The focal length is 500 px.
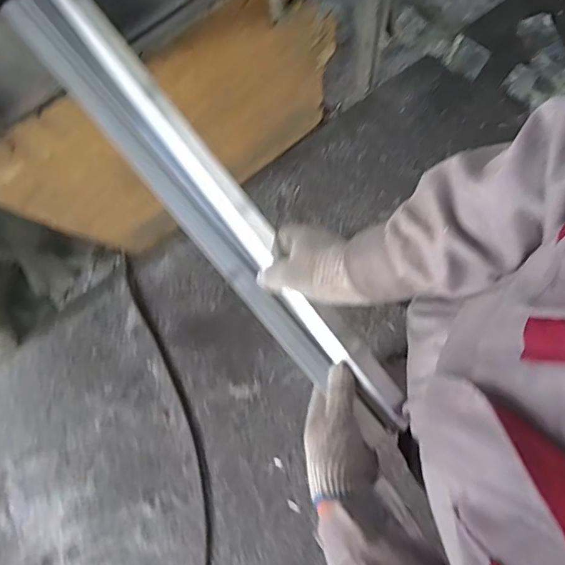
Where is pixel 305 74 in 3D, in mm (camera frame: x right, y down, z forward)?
(50, -458, 1052)

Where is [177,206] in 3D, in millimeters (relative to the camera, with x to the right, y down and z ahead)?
(-126, -94, 608)

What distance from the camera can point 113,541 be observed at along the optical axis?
1.368m

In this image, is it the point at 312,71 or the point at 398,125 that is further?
the point at 398,125

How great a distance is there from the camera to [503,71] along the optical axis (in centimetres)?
141.4

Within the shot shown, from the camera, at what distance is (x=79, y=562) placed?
1.369 meters

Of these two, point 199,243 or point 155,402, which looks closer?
point 199,243

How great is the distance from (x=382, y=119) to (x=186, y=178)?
95.7 centimetres

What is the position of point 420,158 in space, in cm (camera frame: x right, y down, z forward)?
(40.0, -36.1, 139.7)

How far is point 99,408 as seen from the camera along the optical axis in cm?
139.4

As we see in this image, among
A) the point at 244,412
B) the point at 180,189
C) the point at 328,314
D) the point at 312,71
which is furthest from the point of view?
the point at 244,412

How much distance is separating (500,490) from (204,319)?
117.6 centimetres

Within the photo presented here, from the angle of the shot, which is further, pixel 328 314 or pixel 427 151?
pixel 427 151

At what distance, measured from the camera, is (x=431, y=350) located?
1.583ft

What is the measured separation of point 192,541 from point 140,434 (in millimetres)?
294

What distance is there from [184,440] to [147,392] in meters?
0.157

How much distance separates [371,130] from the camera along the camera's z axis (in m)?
1.398

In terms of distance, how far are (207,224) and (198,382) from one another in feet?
2.805

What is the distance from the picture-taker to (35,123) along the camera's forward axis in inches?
27.42

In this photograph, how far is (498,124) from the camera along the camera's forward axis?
4.570 ft

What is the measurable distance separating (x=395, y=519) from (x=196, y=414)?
38.27 inches

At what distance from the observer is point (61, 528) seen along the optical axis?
138.0cm

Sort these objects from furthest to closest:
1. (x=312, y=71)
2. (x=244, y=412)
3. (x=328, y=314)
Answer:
(x=244, y=412), (x=312, y=71), (x=328, y=314)
